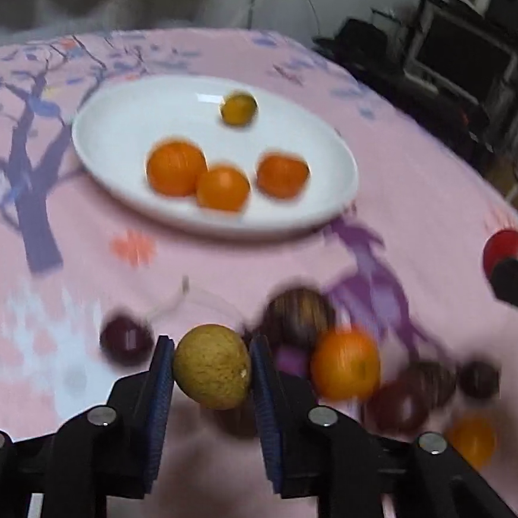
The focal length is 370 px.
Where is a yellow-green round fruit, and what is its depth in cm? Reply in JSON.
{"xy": [211, 366], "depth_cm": 10.1}
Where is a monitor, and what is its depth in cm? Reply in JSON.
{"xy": [466, 51], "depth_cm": 101.1}
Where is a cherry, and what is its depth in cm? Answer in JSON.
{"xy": [127, 340], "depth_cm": 17.1}
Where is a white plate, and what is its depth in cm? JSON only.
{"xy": [121, 117], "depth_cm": 32.6}
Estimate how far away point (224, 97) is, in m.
0.384
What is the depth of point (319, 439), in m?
0.068
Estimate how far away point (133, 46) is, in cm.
51.1
